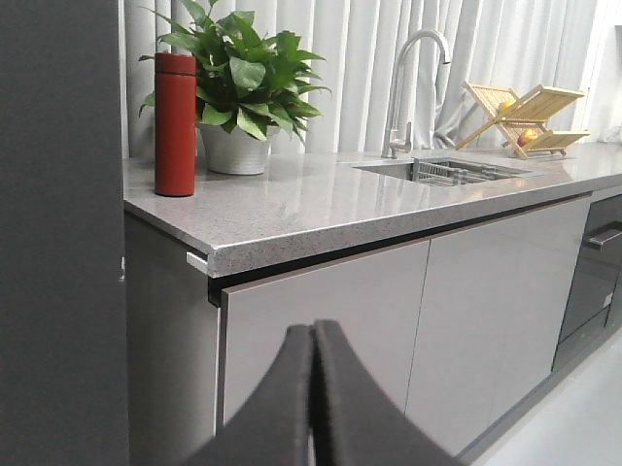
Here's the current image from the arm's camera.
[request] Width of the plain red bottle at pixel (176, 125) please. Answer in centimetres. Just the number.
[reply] 6.8
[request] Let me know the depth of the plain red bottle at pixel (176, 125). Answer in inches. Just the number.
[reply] 32.3
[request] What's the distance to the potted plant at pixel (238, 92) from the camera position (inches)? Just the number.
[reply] 39.4
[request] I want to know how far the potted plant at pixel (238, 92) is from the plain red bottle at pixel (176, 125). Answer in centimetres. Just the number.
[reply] 22.4
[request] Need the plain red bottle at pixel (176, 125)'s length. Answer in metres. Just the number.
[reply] 0.243
